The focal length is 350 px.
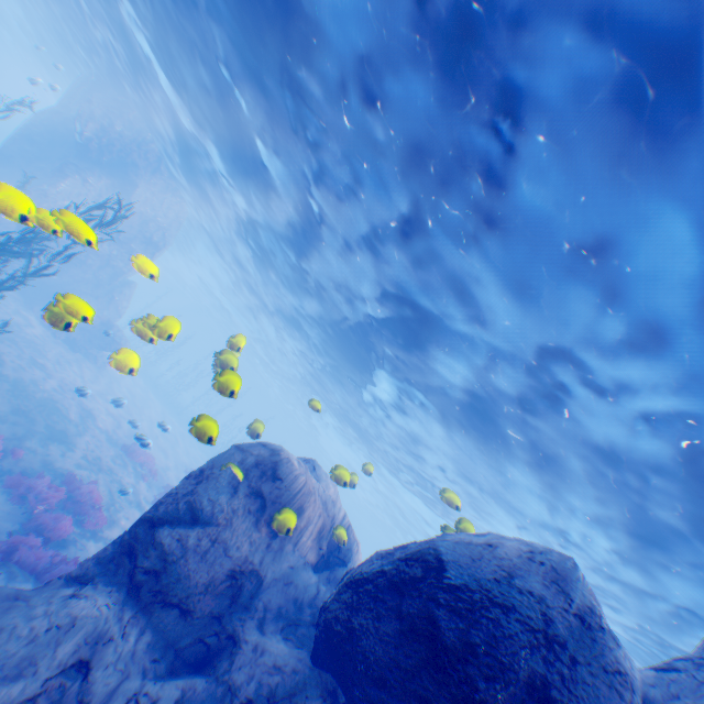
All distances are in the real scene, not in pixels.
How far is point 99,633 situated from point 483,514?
19.1 metres

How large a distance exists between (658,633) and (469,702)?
15054 mm

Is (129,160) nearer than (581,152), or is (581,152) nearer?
(581,152)

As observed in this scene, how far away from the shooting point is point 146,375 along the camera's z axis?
42.8 m

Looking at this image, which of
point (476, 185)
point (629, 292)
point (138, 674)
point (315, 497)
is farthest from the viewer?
point (315, 497)

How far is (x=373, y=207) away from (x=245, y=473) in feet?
26.7

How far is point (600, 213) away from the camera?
6031mm

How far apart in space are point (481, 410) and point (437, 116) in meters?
9.68

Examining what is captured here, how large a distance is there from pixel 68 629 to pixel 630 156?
1102cm

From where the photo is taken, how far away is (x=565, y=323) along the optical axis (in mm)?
7930

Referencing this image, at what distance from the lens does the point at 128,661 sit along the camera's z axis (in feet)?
18.4

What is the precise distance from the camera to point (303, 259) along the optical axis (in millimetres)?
17109

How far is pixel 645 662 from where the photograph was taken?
15.8m

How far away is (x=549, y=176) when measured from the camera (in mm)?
6277

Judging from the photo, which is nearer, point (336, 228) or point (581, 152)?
point (581, 152)

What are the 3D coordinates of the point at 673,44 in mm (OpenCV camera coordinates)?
(3910, -3736, 4277)

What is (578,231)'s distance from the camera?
255 inches

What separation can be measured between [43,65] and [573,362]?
59892mm

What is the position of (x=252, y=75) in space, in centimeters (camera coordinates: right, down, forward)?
(-314, -873, 1110)

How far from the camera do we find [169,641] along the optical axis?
632 cm

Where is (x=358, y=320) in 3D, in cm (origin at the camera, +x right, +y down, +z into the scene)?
(29, -148, 1664)

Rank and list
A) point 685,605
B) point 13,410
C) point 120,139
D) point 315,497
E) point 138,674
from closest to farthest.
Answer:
point 138,674
point 315,497
point 685,605
point 13,410
point 120,139

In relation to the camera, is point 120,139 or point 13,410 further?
point 120,139
